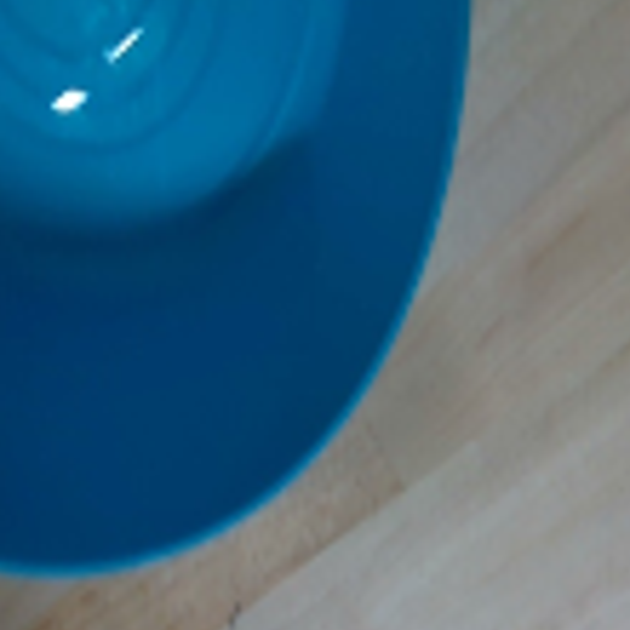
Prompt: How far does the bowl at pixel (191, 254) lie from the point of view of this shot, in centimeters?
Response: Maybe 14.5 centimeters.

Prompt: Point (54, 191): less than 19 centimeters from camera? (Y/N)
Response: Y

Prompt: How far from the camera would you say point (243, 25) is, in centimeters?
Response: It's 14.3 centimeters away.

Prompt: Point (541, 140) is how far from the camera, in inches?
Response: Roughly 5.7 inches from the viewpoint.

